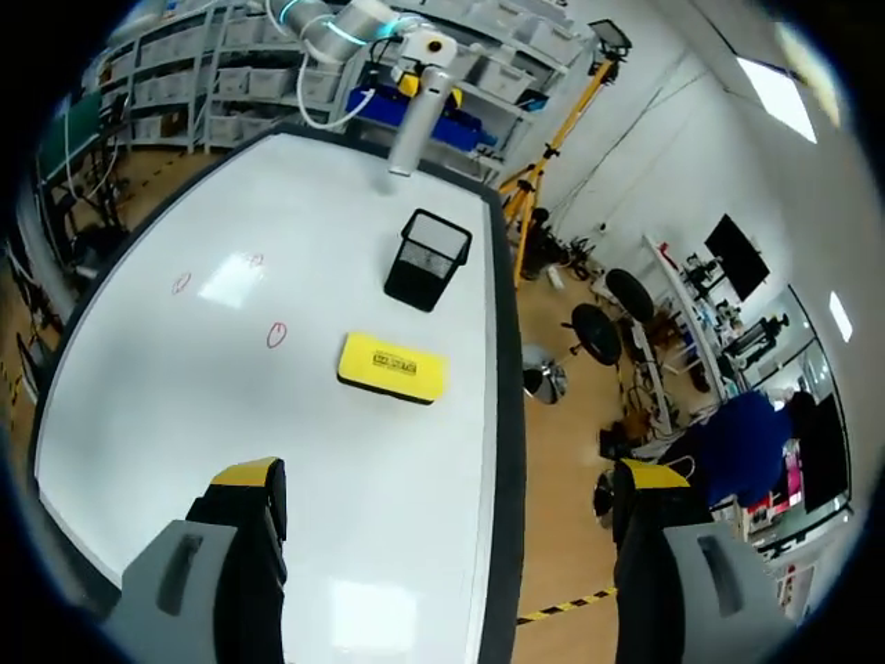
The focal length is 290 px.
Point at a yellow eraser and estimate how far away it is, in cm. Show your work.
Location: (374, 365)
Edge pixels: (341, 355), (445, 385)
Size in pixels = √((445 − 341)² + (385 − 355)²) = 108 px
Physical size ≈ 11.2 cm
Depth = focal length × physical size ÷ size in pixels = 290 × 11.2 ÷ 108 = 30.1 cm
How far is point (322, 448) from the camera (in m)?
0.241
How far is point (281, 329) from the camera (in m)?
0.284
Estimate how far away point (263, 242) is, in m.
0.330
